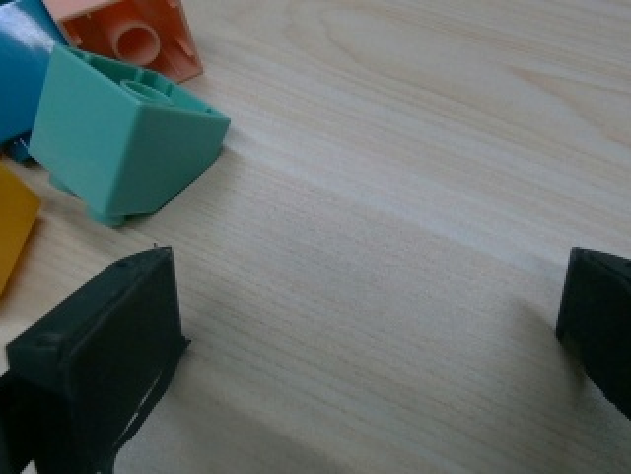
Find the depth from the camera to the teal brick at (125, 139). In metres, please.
0.096 metres.
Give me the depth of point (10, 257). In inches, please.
4.1 inches.
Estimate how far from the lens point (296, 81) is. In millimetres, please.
139 millimetres.
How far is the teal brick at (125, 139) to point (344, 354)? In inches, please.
2.7 inches.
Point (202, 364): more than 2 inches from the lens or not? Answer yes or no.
Yes.
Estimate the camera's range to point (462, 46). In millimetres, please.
145 millimetres.
